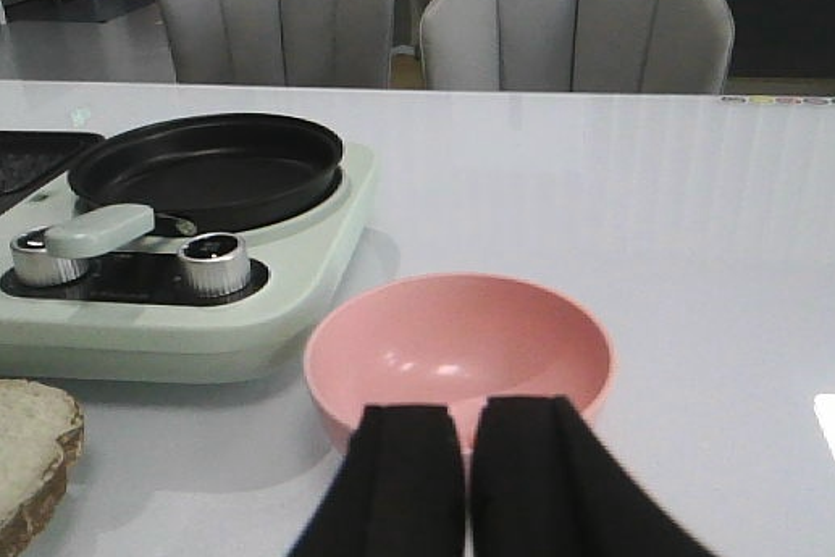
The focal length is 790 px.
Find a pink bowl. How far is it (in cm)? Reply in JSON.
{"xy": [443, 339], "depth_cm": 39.6}
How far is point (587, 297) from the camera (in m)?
0.49
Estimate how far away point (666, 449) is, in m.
0.37
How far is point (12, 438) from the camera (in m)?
0.32
